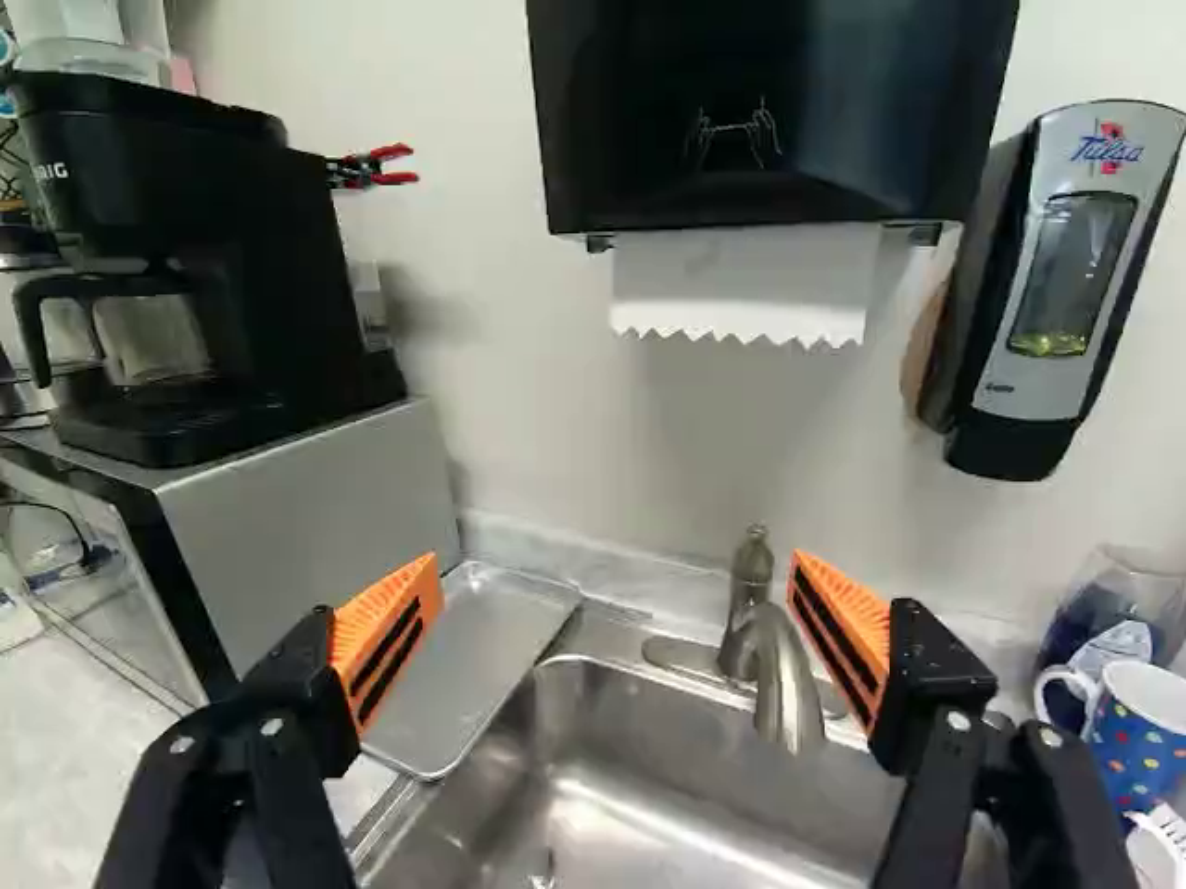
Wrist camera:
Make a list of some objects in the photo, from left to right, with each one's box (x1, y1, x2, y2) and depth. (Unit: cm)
silver microwave: [0, 398, 460, 709], 38.6 cm
black coffee maker: [9, 70, 406, 467], 40.6 cm
clear glass pitcher: [95, 293, 213, 387], 49.6 cm
red clamp: [326, 143, 419, 189], 50.1 cm
stainless steel sink: [352, 606, 902, 889], 61.4 cm
metal baking tray: [363, 561, 582, 782], 65.2 cm
black paper towel dispenser: [528, 0, 1017, 233], 28.9 cm
white paper towel: [610, 224, 882, 348], 31.6 cm
metal faucet: [717, 585, 825, 756], 37.2 cm

